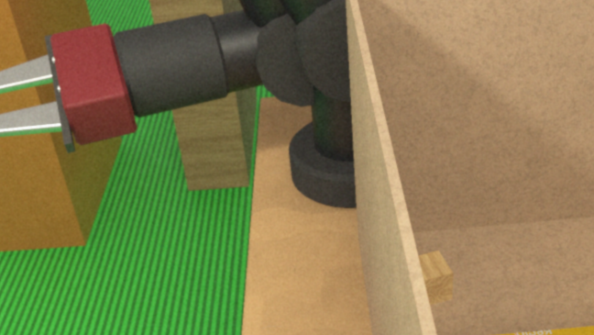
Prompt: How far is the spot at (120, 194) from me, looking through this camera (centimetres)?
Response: roughly 211.0 centimeters

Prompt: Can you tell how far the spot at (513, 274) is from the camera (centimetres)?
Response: roughly 57.0 centimeters

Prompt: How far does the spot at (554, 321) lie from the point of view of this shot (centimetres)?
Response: roughly 52.8 centimeters

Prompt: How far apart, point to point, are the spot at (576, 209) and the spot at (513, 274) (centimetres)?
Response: roughly 8.9 centimeters

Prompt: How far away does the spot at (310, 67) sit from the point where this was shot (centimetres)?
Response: roughly 58.4 centimeters

